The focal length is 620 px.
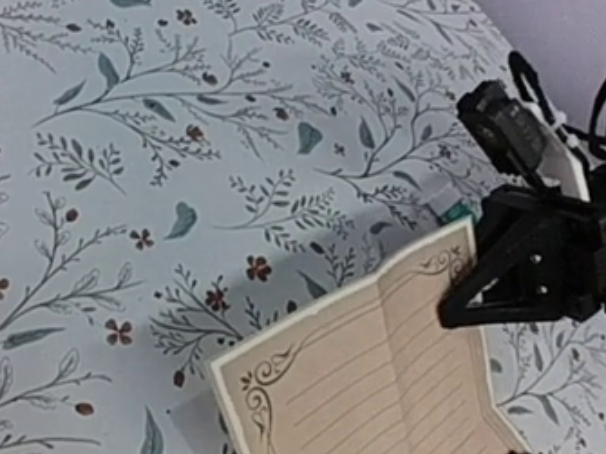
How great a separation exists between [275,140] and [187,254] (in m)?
0.119

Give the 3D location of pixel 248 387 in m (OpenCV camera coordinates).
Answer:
(-0.022, 0.069, 0.258)

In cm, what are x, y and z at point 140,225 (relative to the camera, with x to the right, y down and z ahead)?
(-8.5, -0.1, 31.4)

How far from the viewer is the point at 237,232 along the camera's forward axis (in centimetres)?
34.9

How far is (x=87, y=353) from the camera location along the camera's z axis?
0.866 ft

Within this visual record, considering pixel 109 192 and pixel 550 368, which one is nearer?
pixel 109 192

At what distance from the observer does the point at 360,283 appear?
12.05 inches

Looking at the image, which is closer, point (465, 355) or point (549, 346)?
point (465, 355)

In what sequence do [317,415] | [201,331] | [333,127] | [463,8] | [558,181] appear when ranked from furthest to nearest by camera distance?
[463,8], [333,127], [558,181], [201,331], [317,415]

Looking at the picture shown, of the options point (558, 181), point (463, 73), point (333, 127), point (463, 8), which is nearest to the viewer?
point (558, 181)

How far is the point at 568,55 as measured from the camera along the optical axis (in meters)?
0.751

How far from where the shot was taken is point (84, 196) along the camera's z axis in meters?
0.303

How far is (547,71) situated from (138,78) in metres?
0.613

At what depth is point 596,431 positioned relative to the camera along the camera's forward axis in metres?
0.444

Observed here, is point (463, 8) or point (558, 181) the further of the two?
point (463, 8)

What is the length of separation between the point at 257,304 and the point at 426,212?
180mm

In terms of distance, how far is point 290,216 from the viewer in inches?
14.89

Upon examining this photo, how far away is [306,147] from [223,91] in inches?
2.69

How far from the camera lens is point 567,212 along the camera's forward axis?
33.5 cm

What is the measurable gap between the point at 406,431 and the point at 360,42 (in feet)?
1.146

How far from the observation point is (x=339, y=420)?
0.957 feet

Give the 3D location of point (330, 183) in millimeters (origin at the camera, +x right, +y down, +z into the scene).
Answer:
(18, -29, 413)

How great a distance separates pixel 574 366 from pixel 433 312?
0.670 feet
